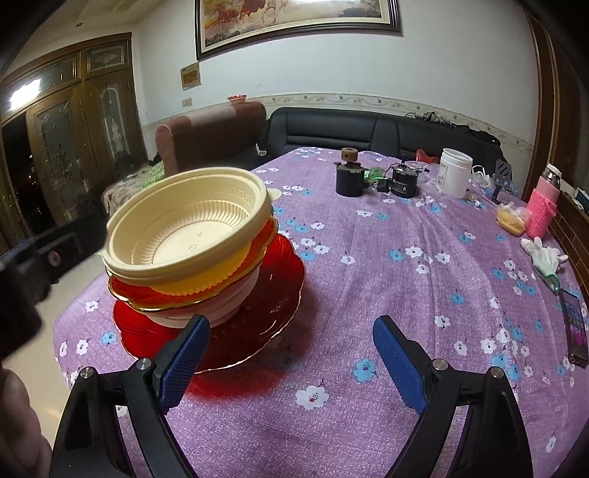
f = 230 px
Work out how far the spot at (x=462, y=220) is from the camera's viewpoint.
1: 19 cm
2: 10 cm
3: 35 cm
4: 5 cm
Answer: 3: 35 cm
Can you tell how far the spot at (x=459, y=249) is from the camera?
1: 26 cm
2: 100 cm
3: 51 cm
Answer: 1: 26 cm
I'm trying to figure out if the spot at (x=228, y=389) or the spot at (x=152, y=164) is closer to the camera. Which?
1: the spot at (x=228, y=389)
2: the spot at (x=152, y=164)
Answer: 1: the spot at (x=228, y=389)
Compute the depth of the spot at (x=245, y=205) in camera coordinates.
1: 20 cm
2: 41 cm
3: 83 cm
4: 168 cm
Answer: 1: 20 cm
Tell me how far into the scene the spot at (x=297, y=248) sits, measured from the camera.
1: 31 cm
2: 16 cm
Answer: 1: 31 cm
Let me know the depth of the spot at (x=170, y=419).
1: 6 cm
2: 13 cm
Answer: 2: 13 cm
